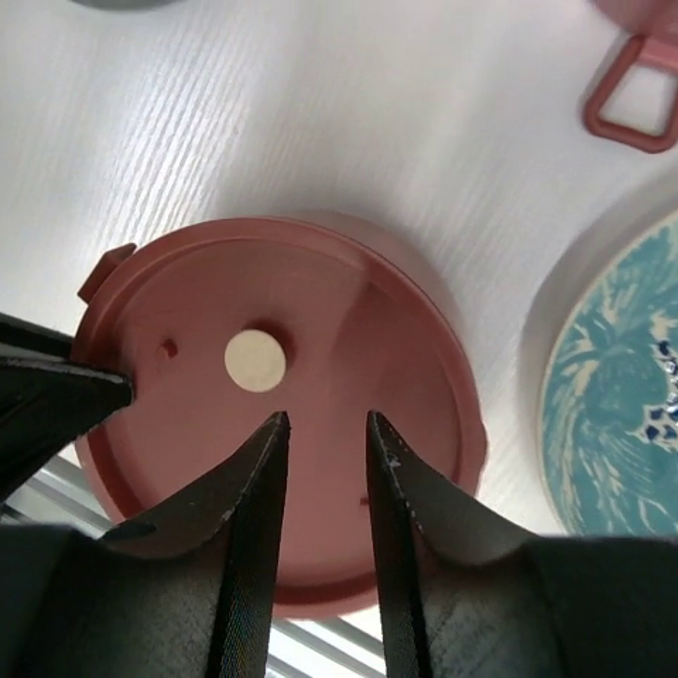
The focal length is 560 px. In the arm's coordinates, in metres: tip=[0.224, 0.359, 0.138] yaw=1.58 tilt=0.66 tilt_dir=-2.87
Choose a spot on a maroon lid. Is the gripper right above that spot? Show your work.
Maroon lid: pixel (332, 335)
Spot straight below the gripper: (345, 380)
Gap right in the image: about -0.005 m
Gap up in the image: about 0.015 m
Image right, in the arm's axes = (cos(yaw), sin(yaw)) = (cos(1.58), sin(1.58)) = (-0.009, 1.000)
Image up, in the arm's axes = (-sin(yaw), cos(yaw)) = (-1.000, -0.009)
Move = gap right * image right + gap up * image up = -0.005 * (-0.009, 1.000) + 0.015 * (-1.000, -0.009) = (-0.015, -0.005) m
Goal = tip + move = (0.224, 0.359) + (-0.015, -0.005) = (0.209, 0.354) m
Length of the move = sqrt((-0.015)^2 + (-0.005)^2) = 0.016 m
Lined up (within 0.02 m)? 0.016 < 0.02, so yes
